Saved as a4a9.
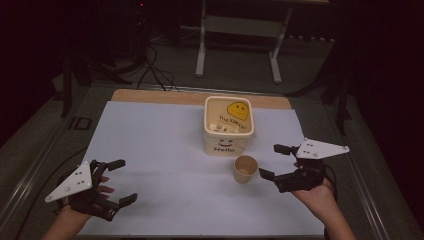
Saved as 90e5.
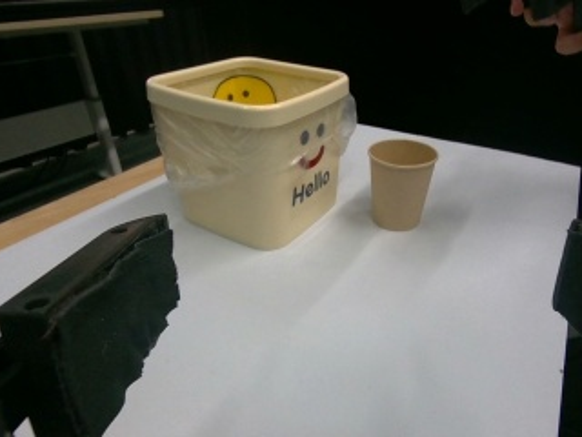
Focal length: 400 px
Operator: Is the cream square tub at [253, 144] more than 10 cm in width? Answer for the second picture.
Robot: yes
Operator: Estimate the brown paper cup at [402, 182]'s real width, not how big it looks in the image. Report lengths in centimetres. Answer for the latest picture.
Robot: about 5.7 cm
